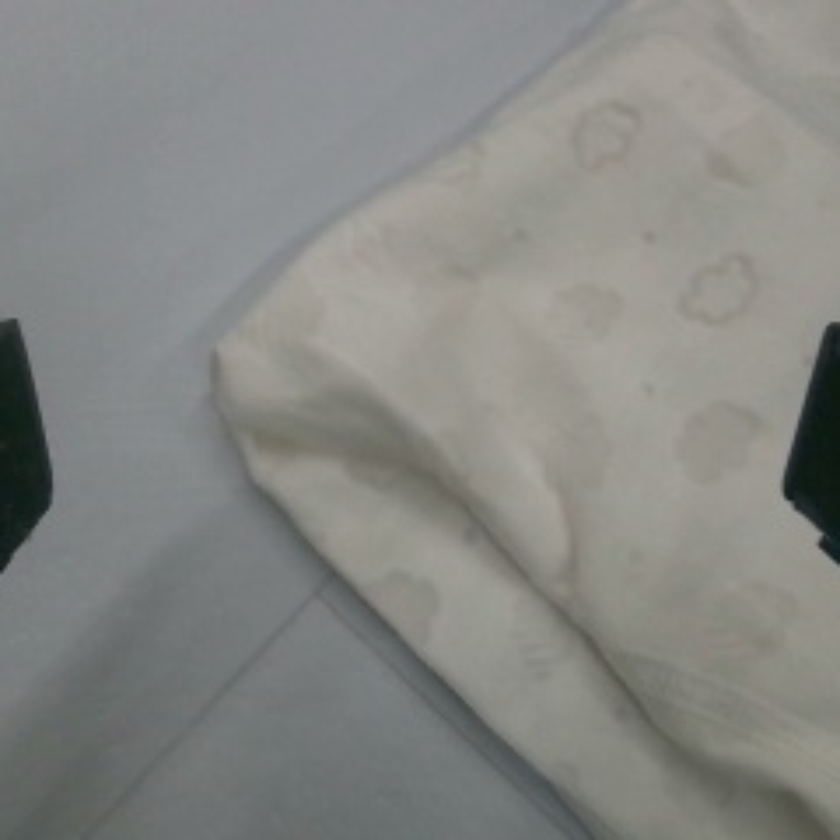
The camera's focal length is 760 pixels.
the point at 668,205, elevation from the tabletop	18 millimetres
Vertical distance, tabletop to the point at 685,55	24 millimetres
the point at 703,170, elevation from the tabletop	22 millimetres
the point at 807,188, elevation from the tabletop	25 millimetres
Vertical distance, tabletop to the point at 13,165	0 millimetres
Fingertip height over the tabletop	53 millimetres
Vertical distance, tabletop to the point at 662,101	24 millimetres
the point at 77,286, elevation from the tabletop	0 millimetres
